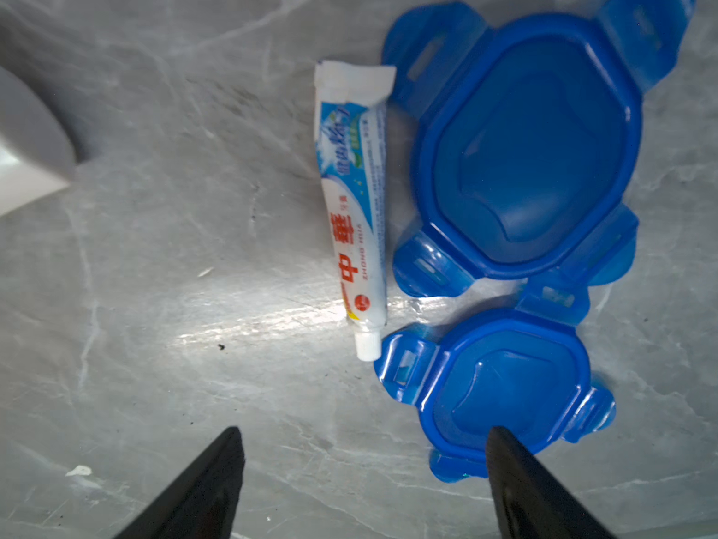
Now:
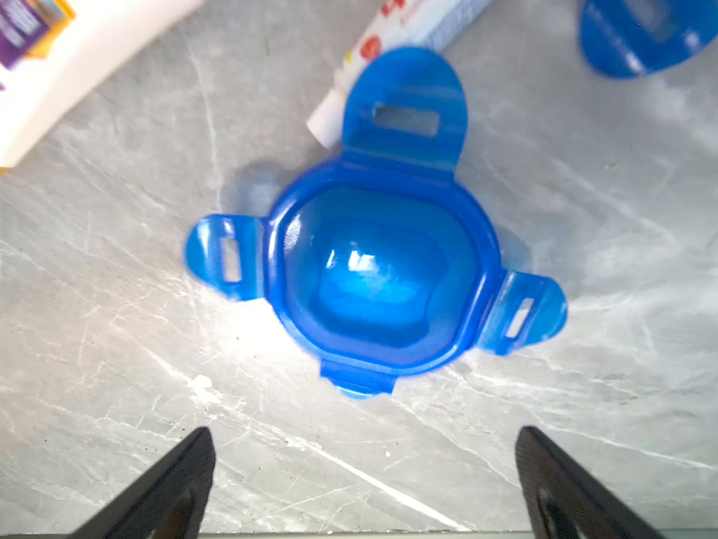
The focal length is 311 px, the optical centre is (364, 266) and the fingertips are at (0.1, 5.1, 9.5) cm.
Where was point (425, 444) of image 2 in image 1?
[300, 508]
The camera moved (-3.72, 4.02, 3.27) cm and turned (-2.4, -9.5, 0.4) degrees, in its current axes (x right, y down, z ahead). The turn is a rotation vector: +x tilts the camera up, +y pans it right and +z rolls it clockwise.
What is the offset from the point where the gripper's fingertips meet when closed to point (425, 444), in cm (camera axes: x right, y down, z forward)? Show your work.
Match in image 1: (300, 508)
Lens distortion: small
Without the rotation = (300, 508) rotated by (2.4, 9.5, -0.4) degrees = (355, 484)
Shift in x = 355 - 425 = -70 px
Pixels from centre = 355 - 364 = -9 px
Depth = (focal length · move right - pixels from centre · move ahead) / shift = (311 · (-3.72) - (-9) · 3.27) / (-70) = (-1156.92 - (-29.43)) / (-70) = -1127.49 / (-70) = 16.1 cm
Right of the camera ≈ 3.1 cm
Down from the camera ≈ 8.6 cm
Offset = (right, down, depth) - fingertips = (3.1, 8.6, 16.1) - (0.1, 5.1, 9.5) = (3.0, 3.5, 6.6) cm
Between the fingers? no
